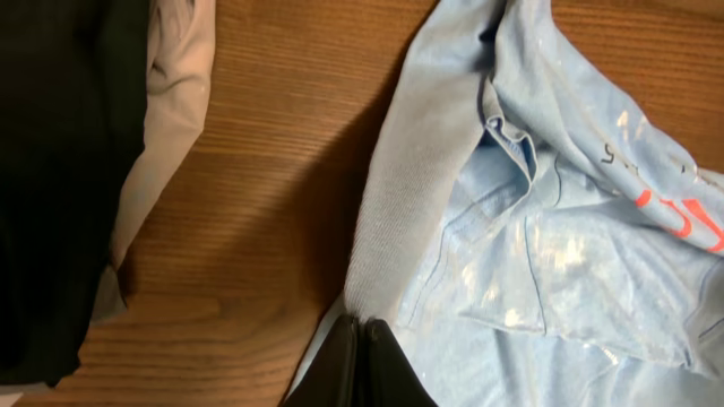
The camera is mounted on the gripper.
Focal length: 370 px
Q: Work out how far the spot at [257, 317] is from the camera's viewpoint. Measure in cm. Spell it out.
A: twenty-three centimetres
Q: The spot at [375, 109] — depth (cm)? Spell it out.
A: twenty-four centimetres
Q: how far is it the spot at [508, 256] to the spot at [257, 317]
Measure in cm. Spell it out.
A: seventeen centimetres
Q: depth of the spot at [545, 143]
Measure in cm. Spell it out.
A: twenty-four centimetres
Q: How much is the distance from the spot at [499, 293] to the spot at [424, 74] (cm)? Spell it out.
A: sixteen centimetres
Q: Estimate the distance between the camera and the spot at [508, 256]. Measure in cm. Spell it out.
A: twenty-six centimetres
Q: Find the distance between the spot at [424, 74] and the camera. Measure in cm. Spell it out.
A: twenty-four centimetres
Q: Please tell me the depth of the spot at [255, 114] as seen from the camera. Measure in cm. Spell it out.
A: twenty-three centimetres
